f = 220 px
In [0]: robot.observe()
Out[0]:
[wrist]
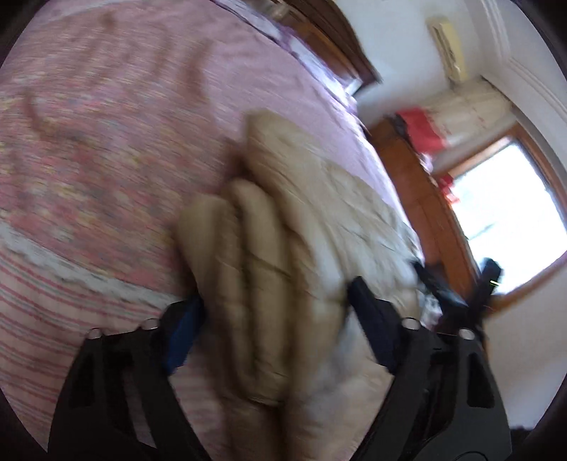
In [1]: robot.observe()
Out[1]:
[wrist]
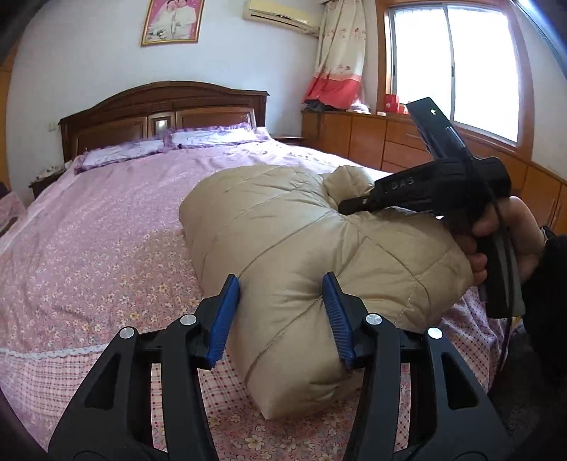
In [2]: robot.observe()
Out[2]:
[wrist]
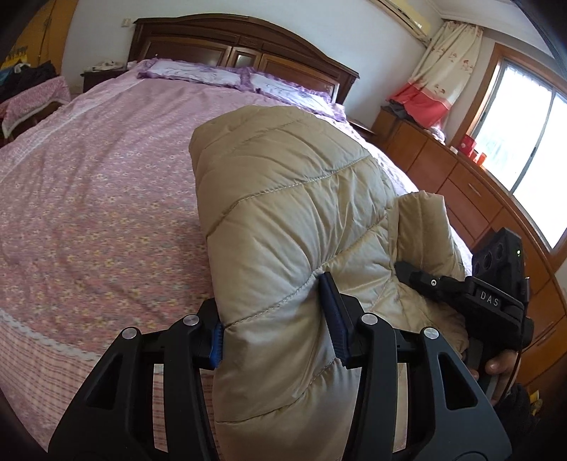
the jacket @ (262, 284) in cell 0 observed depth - 84 mm
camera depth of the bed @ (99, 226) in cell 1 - 276 mm
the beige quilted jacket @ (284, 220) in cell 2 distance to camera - 109 mm
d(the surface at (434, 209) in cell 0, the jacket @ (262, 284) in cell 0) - 1928 mm
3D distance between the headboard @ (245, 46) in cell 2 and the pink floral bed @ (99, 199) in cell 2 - 1791 mm
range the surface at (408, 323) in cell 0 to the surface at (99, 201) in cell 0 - 137 mm
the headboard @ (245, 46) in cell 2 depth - 1277 mm
